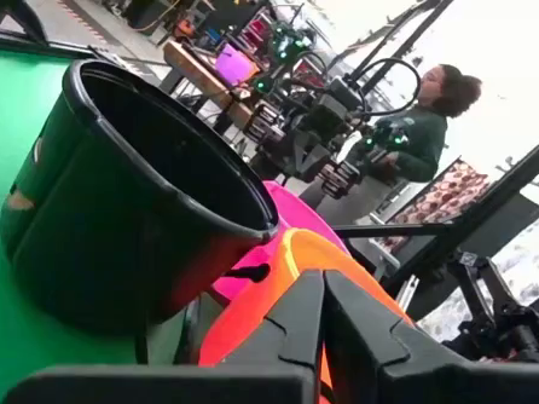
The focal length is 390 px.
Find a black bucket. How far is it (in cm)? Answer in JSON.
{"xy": [140, 209], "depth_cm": 21.7}
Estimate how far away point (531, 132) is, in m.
3.607
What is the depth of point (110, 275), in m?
0.241
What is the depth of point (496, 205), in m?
0.755
